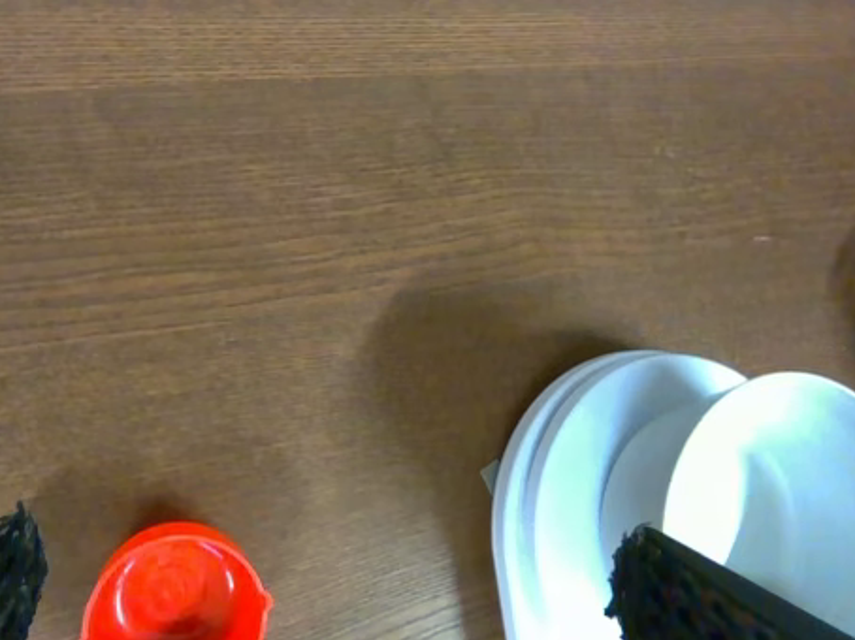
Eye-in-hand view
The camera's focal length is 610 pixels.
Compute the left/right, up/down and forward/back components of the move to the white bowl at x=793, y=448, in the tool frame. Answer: Right by 18.2 cm; down by 7.3 cm; forward by 12.8 cm
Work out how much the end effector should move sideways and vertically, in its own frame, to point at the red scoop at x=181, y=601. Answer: Left by 5.7 cm; down by 11.0 cm
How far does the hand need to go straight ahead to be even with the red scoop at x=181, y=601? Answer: 8.6 cm
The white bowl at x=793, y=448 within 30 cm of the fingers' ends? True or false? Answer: True
